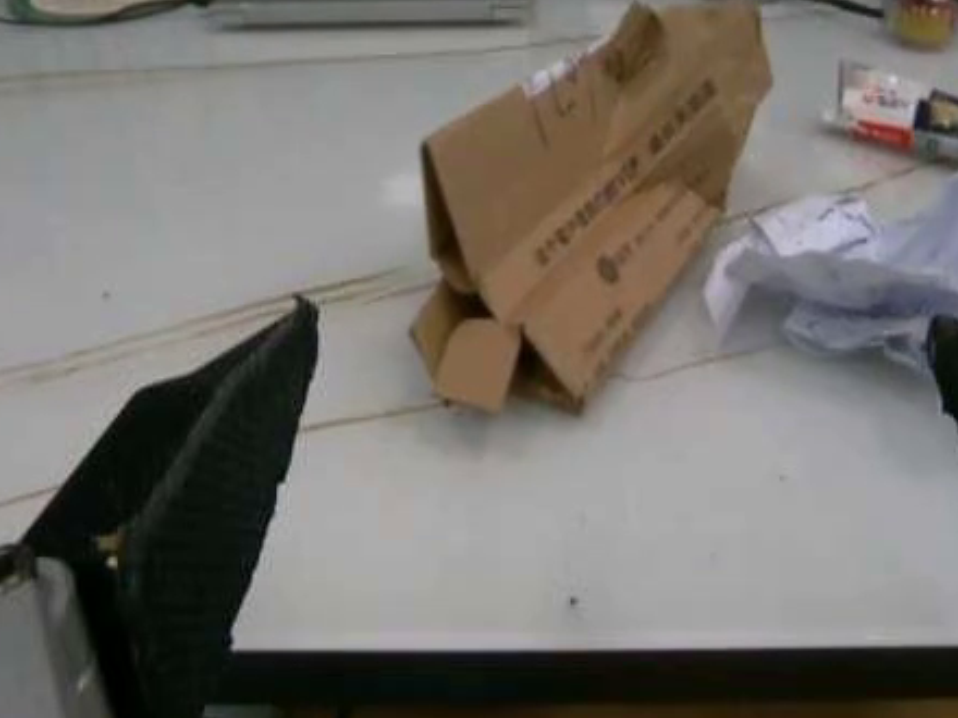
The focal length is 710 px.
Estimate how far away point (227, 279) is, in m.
0.390
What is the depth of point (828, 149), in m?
0.496
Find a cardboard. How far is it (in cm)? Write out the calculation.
Location: (575, 192)
Endpoints: (432, 376), (697, 7)
Span in the image = sqrt((697 - 432)^2 + (376 - 7)^2) = 454 px
True span ≈ 21.3 cm
Distance = focal length * true span / span in the image = 710 * 21.3 / 454 = 33.3 cm
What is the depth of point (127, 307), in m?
0.374
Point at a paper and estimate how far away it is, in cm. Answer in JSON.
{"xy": [854, 281], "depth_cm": 31.5}
